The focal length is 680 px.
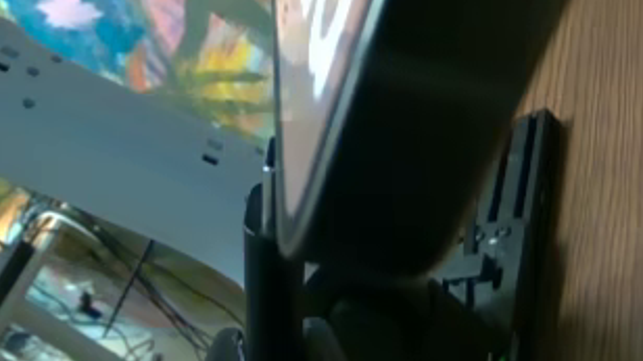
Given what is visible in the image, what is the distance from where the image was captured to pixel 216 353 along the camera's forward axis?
0.08 metres

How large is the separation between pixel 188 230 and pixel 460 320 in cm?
16.7

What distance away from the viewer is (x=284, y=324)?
8.9cm

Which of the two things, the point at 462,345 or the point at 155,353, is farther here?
the point at 155,353

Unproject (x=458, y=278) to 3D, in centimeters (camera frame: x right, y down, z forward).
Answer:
(8.9, 6.4, 46.3)

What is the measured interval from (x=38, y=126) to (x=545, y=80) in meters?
0.42

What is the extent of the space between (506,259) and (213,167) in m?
0.22

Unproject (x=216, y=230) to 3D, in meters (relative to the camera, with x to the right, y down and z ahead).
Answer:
(-0.049, 0.023, 0.313)

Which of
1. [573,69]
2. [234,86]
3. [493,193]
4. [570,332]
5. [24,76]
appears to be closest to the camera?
[24,76]

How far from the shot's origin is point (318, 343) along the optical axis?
0.286 feet

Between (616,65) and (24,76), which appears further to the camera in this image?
(616,65)

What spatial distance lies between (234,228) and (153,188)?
42 millimetres

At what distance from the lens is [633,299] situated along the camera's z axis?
403mm

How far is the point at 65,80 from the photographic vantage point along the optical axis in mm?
302

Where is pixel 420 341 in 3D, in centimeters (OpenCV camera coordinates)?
(5.1, 8.3, 36.7)

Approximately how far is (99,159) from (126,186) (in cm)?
1.7

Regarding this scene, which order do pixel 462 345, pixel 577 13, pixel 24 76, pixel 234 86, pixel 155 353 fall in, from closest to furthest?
pixel 24 76 < pixel 462 345 < pixel 577 13 < pixel 234 86 < pixel 155 353

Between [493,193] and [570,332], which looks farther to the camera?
[493,193]

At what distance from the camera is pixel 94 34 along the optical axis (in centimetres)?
125.2

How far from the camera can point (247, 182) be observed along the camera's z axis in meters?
0.32

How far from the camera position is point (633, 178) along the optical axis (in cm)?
45.1

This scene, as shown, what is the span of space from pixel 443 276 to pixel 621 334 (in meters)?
0.12

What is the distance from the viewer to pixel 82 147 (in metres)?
0.29
